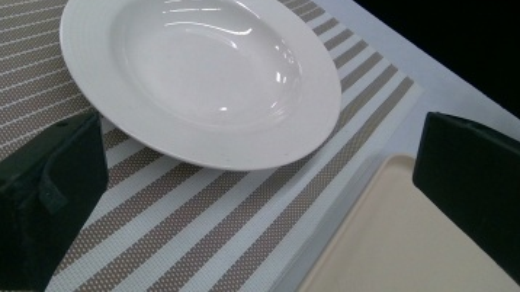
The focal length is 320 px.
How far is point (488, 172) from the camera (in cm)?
7.2
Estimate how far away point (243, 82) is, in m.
0.27
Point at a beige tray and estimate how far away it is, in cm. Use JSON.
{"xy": [398, 249], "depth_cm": 22.0}
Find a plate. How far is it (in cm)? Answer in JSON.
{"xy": [199, 64], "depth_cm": 26.7}
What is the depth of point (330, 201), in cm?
23.0
